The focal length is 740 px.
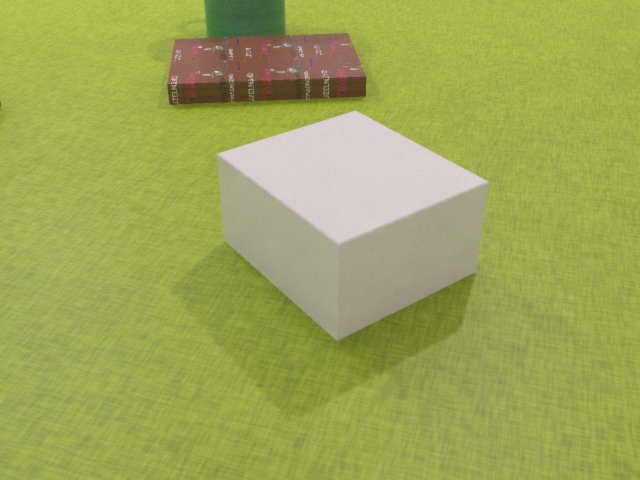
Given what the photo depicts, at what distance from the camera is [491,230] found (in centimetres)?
51.7

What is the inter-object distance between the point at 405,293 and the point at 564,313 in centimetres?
9.6

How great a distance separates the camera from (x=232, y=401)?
0.383 metres

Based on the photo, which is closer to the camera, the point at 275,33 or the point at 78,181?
the point at 78,181

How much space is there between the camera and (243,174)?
44.7 cm

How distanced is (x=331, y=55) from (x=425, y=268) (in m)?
0.372

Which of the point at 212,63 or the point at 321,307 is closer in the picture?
the point at 321,307

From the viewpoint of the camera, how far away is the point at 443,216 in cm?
42.7

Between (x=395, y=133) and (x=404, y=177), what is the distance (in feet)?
0.196

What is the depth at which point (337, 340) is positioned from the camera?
0.421 meters

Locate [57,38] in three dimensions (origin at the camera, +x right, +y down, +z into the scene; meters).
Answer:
(-0.299, -0.230, 0.849)

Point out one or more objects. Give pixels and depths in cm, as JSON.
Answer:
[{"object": "box", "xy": [351, 218], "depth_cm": 40.4}]

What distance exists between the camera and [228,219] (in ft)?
1.600

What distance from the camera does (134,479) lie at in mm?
343

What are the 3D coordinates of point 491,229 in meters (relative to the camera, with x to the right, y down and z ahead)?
(0.119, -0.007, 0.518)

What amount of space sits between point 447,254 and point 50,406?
237 millimetres

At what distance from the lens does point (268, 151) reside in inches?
18.51

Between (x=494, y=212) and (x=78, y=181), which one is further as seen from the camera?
(x=78, y=181)
